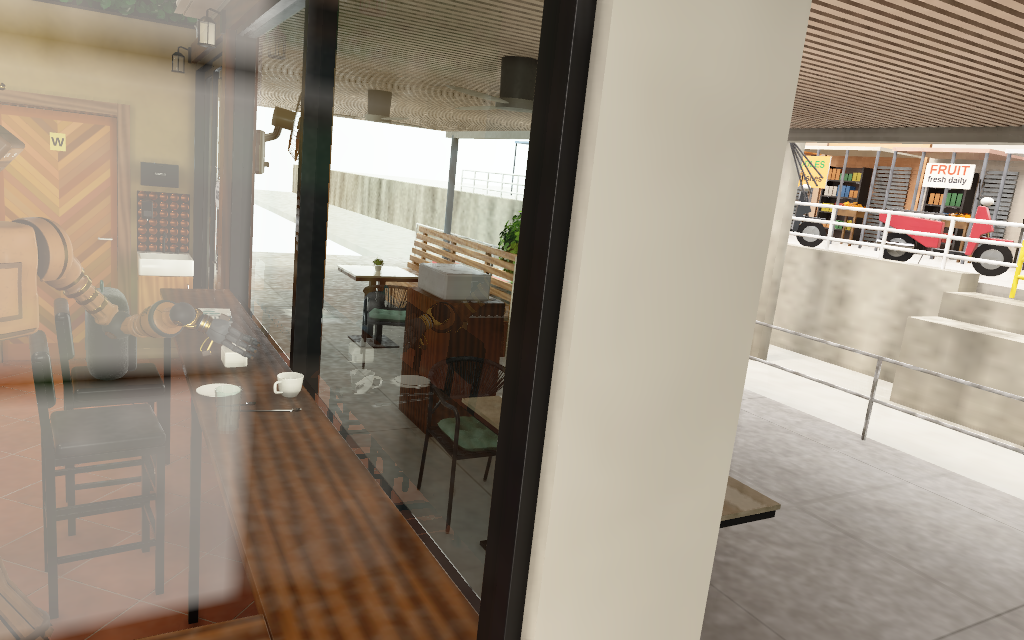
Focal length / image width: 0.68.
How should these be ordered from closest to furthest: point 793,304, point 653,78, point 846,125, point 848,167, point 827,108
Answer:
1. point 653,78
2. point 827,108
3. point 846,125
4. point 793,304
5. point 848,167

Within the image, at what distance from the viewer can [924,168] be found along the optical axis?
46.940 ft

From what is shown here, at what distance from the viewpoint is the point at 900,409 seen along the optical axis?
18.257 ft

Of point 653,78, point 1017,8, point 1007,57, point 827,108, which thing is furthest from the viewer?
point 827,108

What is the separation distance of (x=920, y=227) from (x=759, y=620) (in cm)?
903.5

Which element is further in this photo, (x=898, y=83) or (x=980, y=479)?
(x=980, y=479)

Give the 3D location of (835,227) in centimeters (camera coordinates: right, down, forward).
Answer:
(718.2, -205.3, 1573.8)

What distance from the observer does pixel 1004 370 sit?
729.9cm

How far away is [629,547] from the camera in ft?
3.00

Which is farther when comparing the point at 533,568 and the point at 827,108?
the point at 827,108

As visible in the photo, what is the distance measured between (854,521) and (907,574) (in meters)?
0.58

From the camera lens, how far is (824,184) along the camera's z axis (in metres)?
14.03

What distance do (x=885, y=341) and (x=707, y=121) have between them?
9773 mm

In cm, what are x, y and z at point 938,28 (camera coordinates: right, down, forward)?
(145.4, -99.3, 241.6)

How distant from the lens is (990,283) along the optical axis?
872.6 centimetres

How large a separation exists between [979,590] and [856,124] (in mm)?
3284

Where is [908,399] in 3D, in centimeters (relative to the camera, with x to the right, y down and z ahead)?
(457.6, 91.8, 818.2)

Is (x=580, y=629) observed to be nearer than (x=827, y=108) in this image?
Yes

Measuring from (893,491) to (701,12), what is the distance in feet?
16.17

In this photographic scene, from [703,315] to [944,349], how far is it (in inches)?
326.55

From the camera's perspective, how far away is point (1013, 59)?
8.994ft

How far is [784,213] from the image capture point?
30.620 feet

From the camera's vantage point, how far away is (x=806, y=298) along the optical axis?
10.43 m
